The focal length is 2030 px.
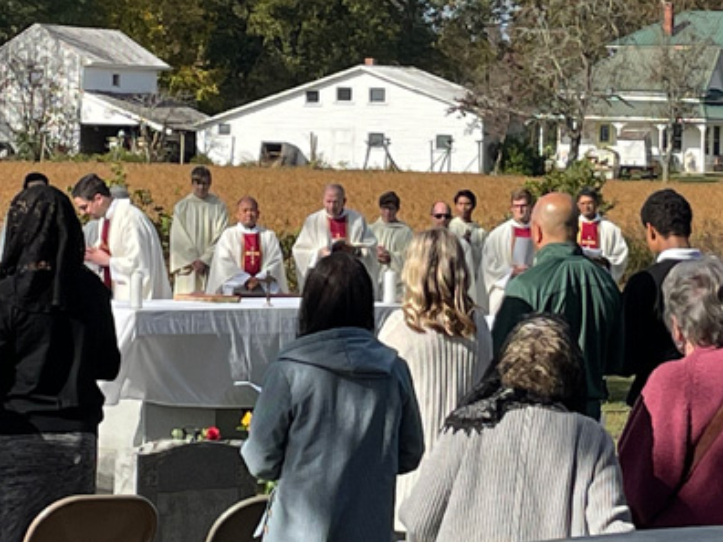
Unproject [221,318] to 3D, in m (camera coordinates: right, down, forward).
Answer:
(-1.06, 0.36, 15.51)

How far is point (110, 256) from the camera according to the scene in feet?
53.1

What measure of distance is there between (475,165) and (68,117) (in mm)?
15708

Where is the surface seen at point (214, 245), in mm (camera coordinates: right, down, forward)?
(-1385, -241, 19230)

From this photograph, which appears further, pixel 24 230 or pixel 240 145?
pixel 240 145

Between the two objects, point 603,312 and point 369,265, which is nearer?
point 603,312

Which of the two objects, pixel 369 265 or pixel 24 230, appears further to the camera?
pixel 369 265

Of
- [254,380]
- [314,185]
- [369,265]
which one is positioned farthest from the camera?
[314,185]

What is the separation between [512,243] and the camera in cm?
2065

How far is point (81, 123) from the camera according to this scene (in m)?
78.5

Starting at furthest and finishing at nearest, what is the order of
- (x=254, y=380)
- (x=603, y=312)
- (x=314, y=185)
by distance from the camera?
(x=314, y=185) > (x=254, y=380) > (x=603, y=312)

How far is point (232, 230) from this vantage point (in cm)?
1810

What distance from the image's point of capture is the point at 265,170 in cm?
5334

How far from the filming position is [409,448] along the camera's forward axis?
646 centimetres

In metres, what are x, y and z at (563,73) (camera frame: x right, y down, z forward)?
(6.96, -6.81, 70.02)

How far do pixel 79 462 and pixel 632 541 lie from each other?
2991 millimetres

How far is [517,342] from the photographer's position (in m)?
5.70

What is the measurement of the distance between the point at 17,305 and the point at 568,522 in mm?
2554

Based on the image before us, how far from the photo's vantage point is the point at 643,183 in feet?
152

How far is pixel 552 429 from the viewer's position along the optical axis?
562 cm

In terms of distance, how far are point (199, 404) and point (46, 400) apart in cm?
821

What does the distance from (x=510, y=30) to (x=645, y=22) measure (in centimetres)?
529

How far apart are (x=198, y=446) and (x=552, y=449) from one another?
3.97 m
